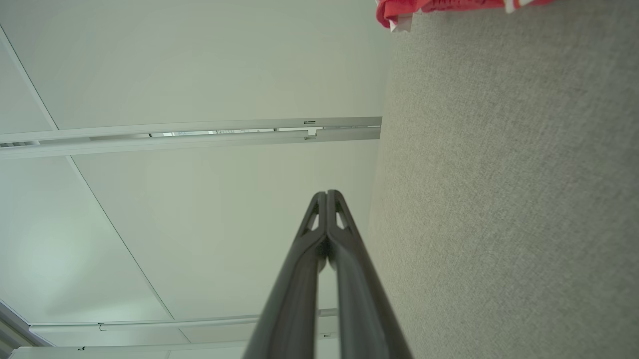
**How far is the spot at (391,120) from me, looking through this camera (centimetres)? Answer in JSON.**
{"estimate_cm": 36.9}

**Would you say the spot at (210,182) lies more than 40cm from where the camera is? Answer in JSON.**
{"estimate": true}

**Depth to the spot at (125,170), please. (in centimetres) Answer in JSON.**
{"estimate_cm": 74.0}

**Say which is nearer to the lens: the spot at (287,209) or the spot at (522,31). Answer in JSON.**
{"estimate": "spot at (522,31)"}

